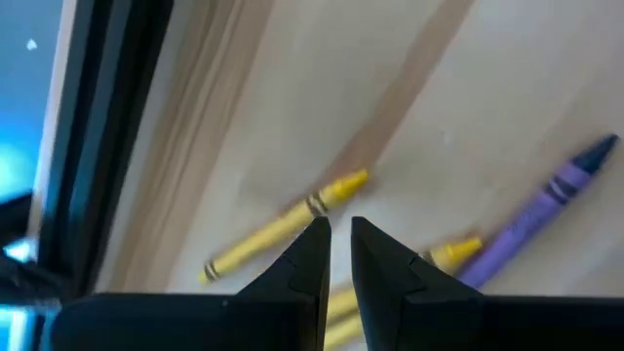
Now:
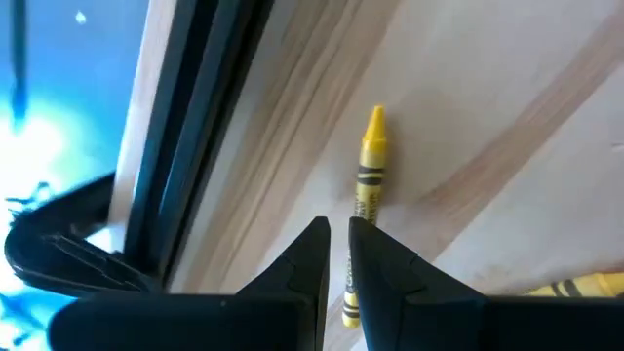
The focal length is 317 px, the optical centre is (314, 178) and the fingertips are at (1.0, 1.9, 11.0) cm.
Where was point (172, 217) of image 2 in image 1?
[84, 221]
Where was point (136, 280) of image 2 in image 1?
[50, 287]
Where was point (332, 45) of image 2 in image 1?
[219, 58]
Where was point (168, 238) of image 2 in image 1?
[82, 241]
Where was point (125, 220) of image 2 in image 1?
[40, 229]
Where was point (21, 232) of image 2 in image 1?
out of view
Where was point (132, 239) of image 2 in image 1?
[45, 247]
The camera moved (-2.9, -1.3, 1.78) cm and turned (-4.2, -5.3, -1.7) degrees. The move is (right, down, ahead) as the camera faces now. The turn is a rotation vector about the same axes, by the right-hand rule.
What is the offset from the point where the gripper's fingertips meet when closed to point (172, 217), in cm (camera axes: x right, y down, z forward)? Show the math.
In image 1: (84, 221)
Lens distortion: small
Without the rotation = (84, 221) rotated by (4.2, 5.3, 1.7) degrees = (127, 190)
Disparity in x = 127 - 172 = -45 px
Pixels from centre = 127 - 314 = -187 px
Depth = (focal length * move right - pixels from centre * move ahead) / disparity = (317 * (-2.9) - (-187) * 1.78) / (-45) = (-919.3 - (-332.86)) / (-45) = -586.44 / (-45) = 13.0 cm
Right of the camera = (x - centre x) * depth / focal length = (172 - 314) * 13.0 / 317 = -5.8 cm
Down from the camera = (y - centre y) * depth / focal length = (217 - 178) * 13.0 / 317 = 1.6 cm
From the fingertips = (right, down, depth) - fingertips = (-5.8, 1.6, 13.0) - (1.0, 1.9, 11.0) = (-6.8, -0.3, 2.0) cm
Between the fingers? no
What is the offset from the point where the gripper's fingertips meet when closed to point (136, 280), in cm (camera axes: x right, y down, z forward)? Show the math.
In image 1: (50, 287)
Lens distortion: small
Without the rotation = (50, 287) rotated by (4.2, 5.3, 1.7) degrees = (98, 249)
Disparity in x = 98 - 136 = -38 px
Pixels from centre = 98 - 314 = -216 px
Depth = (focal length * move right - pixels from centre * move ahead) / disparity = (317 * (-2.9) - (-216) * 1.78) / (-38) = (-919.3 - (-384.48)) / (-38) = -534.82 / (-38) = 14.1 cm
Right of the camera = (x - centre x) * depth / focal length = (136 - 314) * 14.1 / 317 = -7.9 cm
Down from the camera = (y - centre y) * depth / focal length = (280 - 178) * 14.1 / 317 = 4.5 cm
From the fingertips = (right, down, depth) - fingertips = (-7.9, 4.5, 14.1) - (1.0, 1.9, 11.0) = (-8.9, 2.6, 3.1) cm
Between the fingers? no
